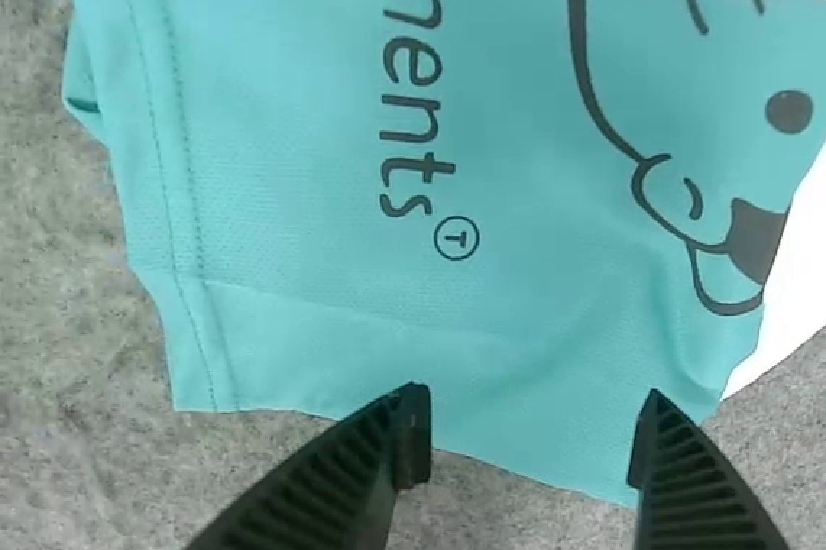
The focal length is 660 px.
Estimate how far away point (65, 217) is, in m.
0.215
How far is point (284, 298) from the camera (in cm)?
17.1
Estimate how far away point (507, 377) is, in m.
0.182
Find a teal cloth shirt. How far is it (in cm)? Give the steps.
Pixel: (496, 178)
Edges: (92, 134), (773, 258)
Size in pixels = sqrt((773 - 92)^2 + (258 - 134)^2) = 692 px
True size: about 16.0 cm
Depth = focal length * true size / size in pixels = 660 * 16.0 / 692 = 15.3 cm
